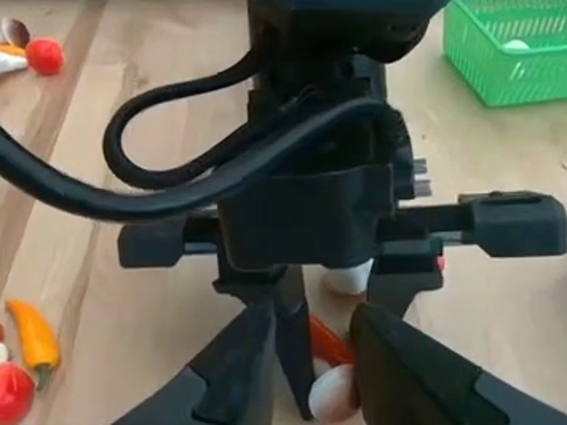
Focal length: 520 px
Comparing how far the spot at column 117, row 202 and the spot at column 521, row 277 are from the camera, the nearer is the spot at column 117, row 202.
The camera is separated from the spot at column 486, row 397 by 6.7 centimeters.
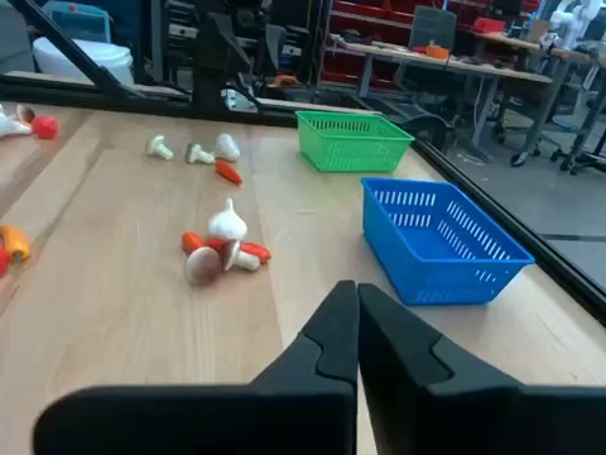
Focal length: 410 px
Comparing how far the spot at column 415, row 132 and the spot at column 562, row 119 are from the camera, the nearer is the spot at column 415, row 132.
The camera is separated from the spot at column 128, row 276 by 33.3 centimeters.
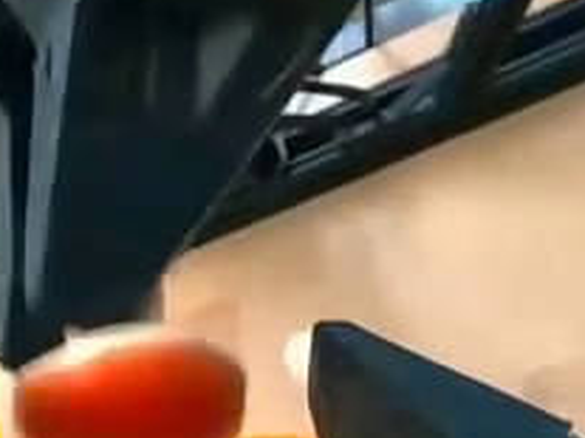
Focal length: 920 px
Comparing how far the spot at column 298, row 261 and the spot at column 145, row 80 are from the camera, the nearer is the spot at column 145, row 80.
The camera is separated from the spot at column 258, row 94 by 14.8 centimeters.
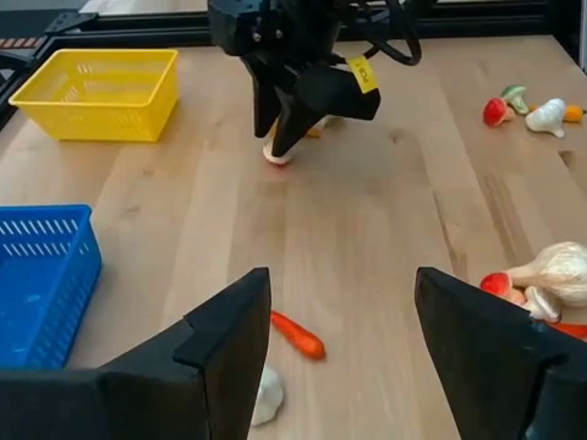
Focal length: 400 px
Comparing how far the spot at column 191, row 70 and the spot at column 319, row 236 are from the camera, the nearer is the spot at column 319, row 236.
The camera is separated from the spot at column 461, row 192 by 37.6 centimeters.
